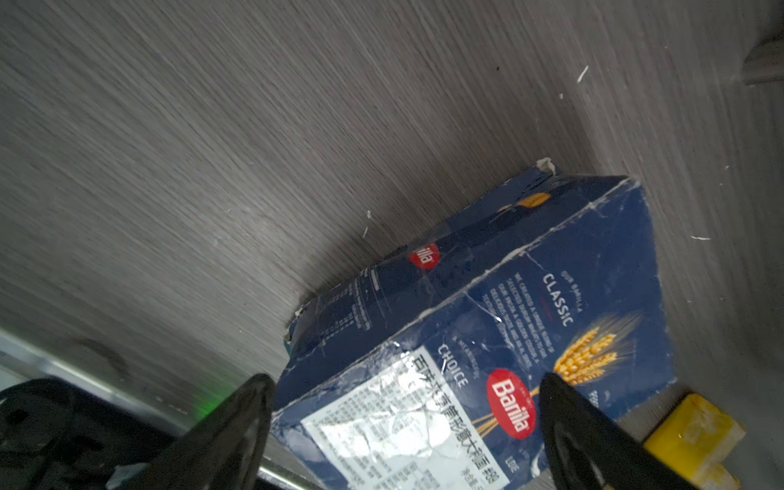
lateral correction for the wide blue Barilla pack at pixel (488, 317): right
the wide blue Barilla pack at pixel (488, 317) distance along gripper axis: 3 centimeters
